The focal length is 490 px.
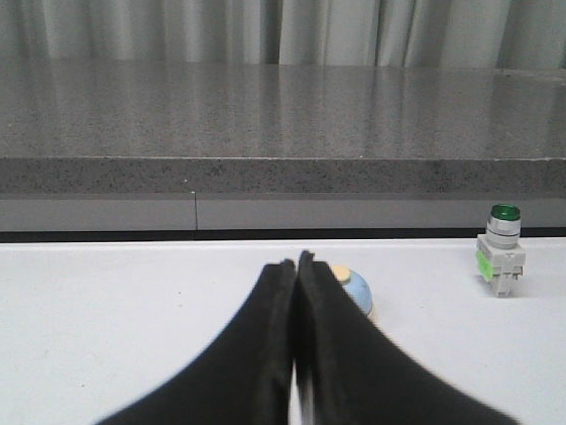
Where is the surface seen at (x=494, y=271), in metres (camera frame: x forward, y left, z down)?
(0.443, -0.188, 0.052)

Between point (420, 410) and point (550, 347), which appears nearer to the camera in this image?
point (420, 410)

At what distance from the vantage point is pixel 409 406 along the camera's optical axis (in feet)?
0.20

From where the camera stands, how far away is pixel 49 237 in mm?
555

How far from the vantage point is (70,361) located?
0.38 m

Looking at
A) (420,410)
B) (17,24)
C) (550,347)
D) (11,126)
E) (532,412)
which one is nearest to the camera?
(420,410)

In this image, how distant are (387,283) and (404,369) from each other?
41.5 centimetres

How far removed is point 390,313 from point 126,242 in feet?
0.94

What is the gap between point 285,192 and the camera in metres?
0.52

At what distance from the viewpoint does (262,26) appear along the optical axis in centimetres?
105.9

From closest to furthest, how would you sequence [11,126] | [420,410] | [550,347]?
[420,410] → [550,347] → [11,126]

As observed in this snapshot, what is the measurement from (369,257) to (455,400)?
0.46 m

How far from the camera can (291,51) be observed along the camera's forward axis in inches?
42.69

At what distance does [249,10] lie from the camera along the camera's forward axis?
1.05m

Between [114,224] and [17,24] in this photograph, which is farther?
[17,24]

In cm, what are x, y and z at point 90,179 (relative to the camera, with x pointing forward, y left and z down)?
(50.6, 19.5, -3.4)

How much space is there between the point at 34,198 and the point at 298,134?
0.964 feet

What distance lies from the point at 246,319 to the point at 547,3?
1.30 m

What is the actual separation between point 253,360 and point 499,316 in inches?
16.15

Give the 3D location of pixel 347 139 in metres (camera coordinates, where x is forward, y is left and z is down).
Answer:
(0.571, -0.075, -0.085)

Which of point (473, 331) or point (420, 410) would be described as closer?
point (420, 410)

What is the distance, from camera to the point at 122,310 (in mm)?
435

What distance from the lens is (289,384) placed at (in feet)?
0.29
